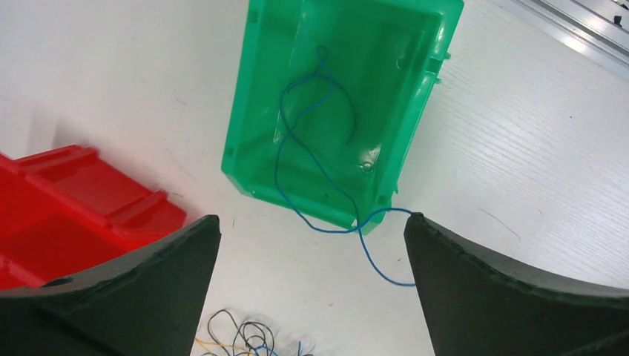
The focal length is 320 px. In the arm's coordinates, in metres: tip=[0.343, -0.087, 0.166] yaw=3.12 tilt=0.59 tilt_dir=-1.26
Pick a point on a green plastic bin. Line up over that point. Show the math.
Green plastic bin: pixel (385, 37)
Spot straight below the gripper: (344, 144)
Gap right in the picture: about 0.031 m
Gap up in the picture: about 0.089 m
Picture right, in the arm's axes = (cos(yaw), sin(yaw)) = (cos(3.12), sin(3.12)) = (-1.000, 0.022)
Picture up, in the arm's axes = (-sin(yaw), cos(yaw)) = (-0.022, -1.000)
Move = gap right * picture right + gap up * picture up = 0.031 * (-1.000, 0.022) + 0.089 * (-0.022, -1.000) = (-0.033, -0.088) m
New position = tip + move = (0.343, -0.087) + (-0.033, -0.088) = (0.310, -0.175) m
Length of the move = sqrt((-0.033)^2 + (-0.088)^2) = 0.094 m
Already lined up (within 0.02 m)? 0.094 >= 0.02, so no
